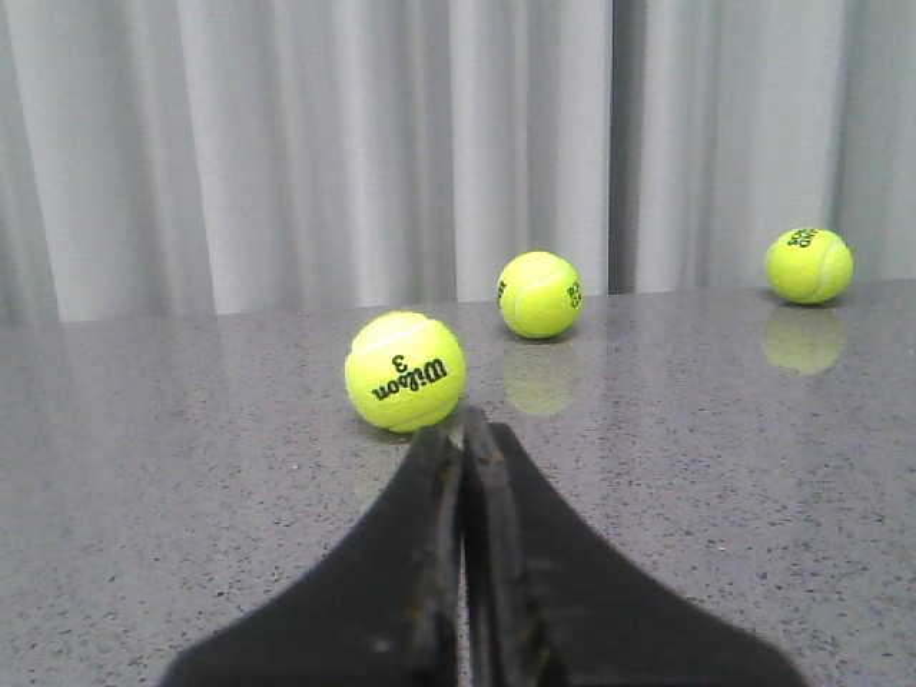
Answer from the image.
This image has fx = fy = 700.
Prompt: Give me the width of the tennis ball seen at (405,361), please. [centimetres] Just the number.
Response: 6.6

